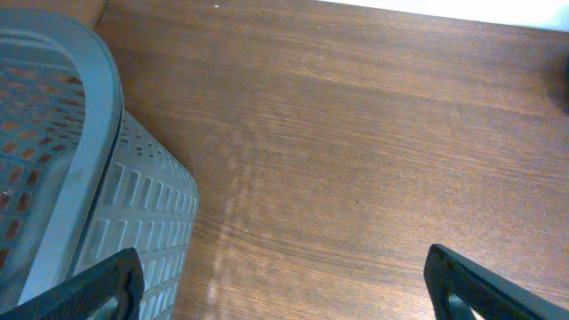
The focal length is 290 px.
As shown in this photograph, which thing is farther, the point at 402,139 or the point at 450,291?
the point at 402,139

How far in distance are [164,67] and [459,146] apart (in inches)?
19.05

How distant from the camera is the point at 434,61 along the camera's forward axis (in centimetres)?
44.9

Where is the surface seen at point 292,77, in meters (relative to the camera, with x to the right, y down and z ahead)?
(0.010, -0.133, 0.464)

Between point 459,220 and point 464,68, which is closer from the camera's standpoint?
point 459,220

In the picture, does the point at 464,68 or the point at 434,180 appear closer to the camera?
the point at 434,180

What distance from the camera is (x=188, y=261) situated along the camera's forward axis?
1.320 ft

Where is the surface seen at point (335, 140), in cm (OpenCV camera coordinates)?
(7.4, -3.1, 43.1)

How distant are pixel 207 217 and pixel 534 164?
18.33 inches

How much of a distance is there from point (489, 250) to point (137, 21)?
2.193 ft

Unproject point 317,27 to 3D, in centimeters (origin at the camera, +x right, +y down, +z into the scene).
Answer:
(5.3, -22.5, 48.4)

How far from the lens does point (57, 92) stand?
269mm

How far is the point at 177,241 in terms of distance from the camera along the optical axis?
1.136 feet

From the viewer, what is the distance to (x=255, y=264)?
39.4cm

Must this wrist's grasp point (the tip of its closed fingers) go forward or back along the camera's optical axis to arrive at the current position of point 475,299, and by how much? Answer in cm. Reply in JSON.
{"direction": "back", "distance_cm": 2.3}

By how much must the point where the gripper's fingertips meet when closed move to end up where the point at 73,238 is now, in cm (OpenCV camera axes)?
(-10.4, 0.5, 4.6)

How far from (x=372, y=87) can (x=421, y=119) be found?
0.09 meters

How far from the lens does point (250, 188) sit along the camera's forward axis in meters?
0.42

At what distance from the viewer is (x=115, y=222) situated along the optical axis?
0.652ft

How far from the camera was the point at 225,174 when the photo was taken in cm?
43.1

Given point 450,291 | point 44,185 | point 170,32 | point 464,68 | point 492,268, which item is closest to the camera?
point 450,291

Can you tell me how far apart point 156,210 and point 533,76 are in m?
0.55

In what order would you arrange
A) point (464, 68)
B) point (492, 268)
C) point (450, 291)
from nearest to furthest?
point (450, 291) < point (492, 268) < point (464, 68)

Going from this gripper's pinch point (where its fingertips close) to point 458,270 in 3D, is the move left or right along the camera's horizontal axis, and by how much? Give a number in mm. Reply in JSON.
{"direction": "right", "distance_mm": 49}

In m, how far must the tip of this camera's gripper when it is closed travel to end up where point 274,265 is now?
0.32

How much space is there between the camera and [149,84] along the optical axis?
1.584 feet

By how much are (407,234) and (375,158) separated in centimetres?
11.2
